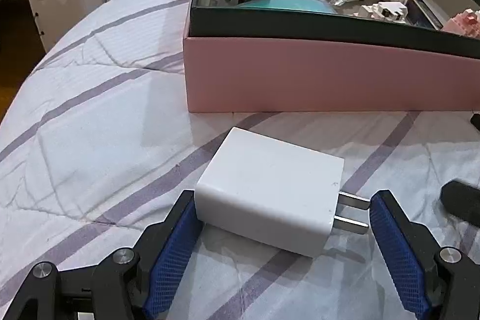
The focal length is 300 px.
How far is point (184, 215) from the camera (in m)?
0.095
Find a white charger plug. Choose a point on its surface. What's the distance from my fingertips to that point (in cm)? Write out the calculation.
Where the fingertips would meet: at (283, 195), depth ≈ 13.1 cm
White charger plug: at (270, 191), depth ≈ 10.4 cm
Forward = object depth − fingertip depth = 10.4 − 13.1 = -2.7 cm
Right of the fingertips ≈ -0.4 cm
Down from the fingertips ≈ -0.9 cm
Distance = √(forward² + right² + down²) = √((-2.7)² + (-0.4)² + (-0.9)²) = 2.9 cm
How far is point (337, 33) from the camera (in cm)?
13.1
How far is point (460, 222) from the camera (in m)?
0.132
